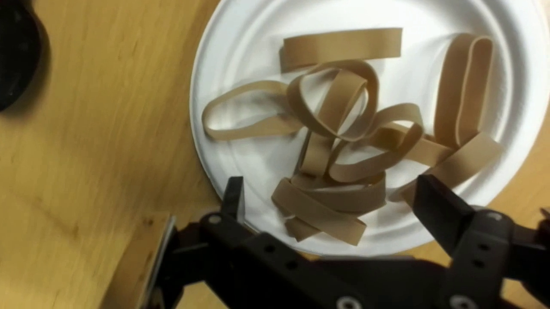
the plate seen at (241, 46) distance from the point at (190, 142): 6.1 centimetres.
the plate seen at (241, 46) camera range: 15.6 centimetres.
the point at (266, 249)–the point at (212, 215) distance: 3.3 centimetres.
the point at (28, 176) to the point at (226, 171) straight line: 12.1 centimetres.
